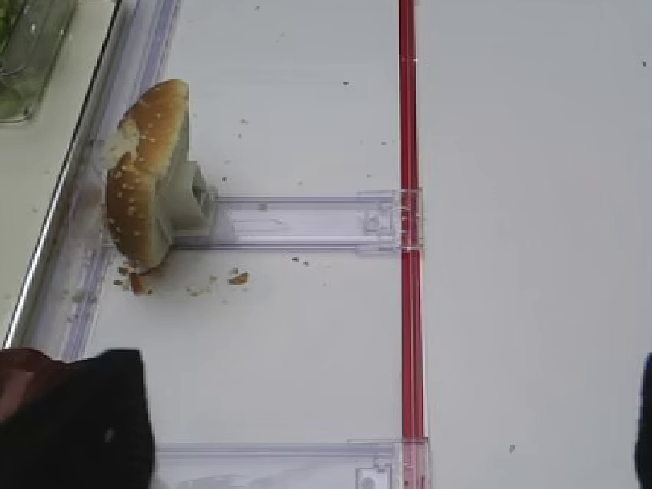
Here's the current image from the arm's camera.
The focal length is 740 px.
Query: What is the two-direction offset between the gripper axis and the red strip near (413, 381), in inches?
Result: You'd move 0.4 in right and 5.3 in down.
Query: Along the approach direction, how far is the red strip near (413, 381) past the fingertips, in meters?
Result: Roughly 0.199 m ahead of the tips.
